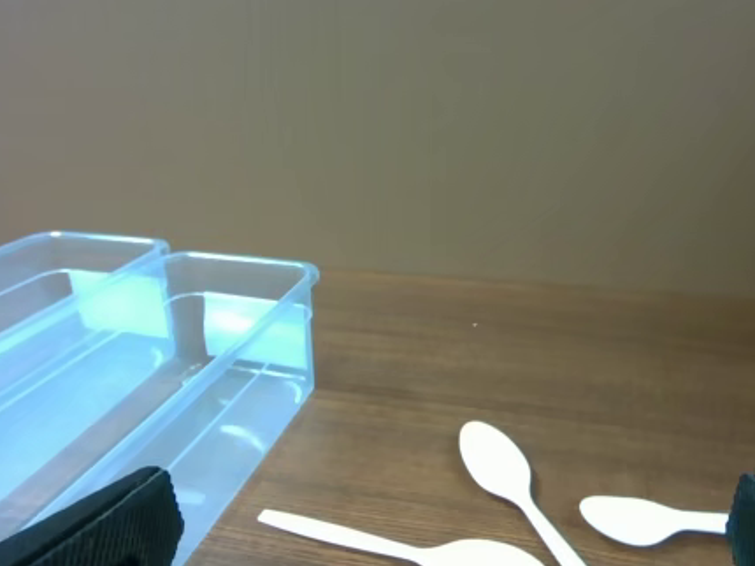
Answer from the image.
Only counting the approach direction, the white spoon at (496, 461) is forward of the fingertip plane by 22 centimetres.
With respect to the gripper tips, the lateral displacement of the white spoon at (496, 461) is 3 centimetres to the right.
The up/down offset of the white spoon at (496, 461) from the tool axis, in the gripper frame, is 18 centimetres down.
